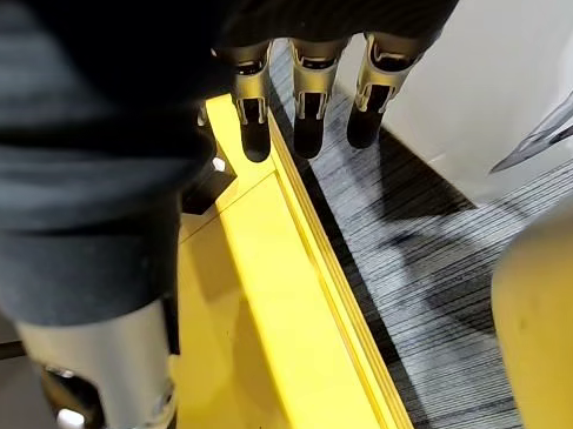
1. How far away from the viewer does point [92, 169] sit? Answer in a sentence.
The camera is 48 mm from point [92, 169].
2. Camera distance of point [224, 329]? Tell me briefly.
Roughly 515 mm from the viewpoint.
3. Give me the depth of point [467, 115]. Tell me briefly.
Looks like 232 mm.
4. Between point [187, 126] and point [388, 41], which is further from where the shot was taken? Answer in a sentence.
Point [388, 41] sits farther back.
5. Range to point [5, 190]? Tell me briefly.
Maybe 46 mm.
